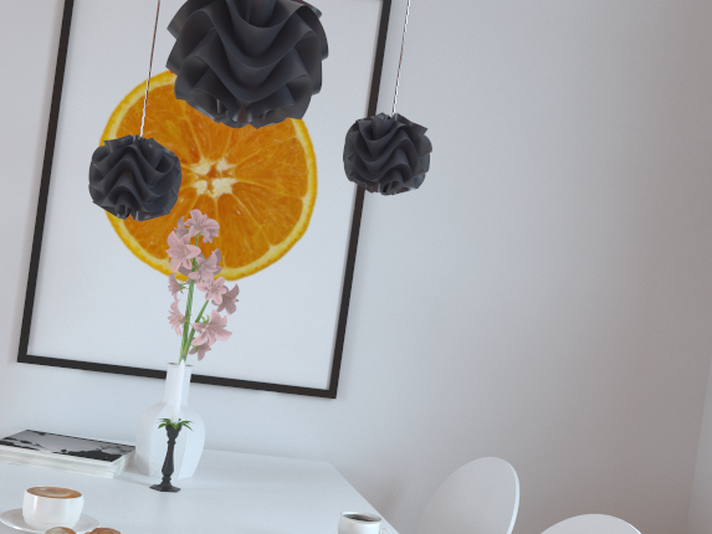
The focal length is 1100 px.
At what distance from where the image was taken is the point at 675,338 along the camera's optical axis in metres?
3.05

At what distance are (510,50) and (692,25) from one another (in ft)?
1.74

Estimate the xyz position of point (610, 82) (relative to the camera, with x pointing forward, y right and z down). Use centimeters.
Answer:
(299, 69, -50)

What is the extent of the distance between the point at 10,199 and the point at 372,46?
0.98 meters

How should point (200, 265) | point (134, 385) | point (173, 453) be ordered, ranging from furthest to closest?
point (134, 385) > point (200, 265) > point (173, 453)

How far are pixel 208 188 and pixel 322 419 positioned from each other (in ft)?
2.17

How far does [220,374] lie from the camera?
277 centimetres

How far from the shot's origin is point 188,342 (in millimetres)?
2360

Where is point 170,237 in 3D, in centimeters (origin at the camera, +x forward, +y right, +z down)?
(238, -40, -6)

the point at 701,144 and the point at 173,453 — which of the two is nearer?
the point at 173,453

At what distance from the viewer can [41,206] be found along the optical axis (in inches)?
105

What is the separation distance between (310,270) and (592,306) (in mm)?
785

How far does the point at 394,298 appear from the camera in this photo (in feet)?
9.44

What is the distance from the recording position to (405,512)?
2.89 meters

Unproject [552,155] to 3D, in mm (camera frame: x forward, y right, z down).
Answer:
(2962, 524, -296)

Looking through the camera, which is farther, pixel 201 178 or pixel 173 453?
pixel 201 178

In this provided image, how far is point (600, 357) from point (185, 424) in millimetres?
1273

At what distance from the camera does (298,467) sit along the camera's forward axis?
2673 mm

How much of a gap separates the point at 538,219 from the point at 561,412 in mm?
528

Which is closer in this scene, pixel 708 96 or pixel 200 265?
pixel 200 265

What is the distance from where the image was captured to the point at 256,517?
2084 millimetres

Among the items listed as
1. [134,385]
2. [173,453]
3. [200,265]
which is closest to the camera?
[173,453]

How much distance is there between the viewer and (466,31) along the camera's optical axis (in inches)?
114
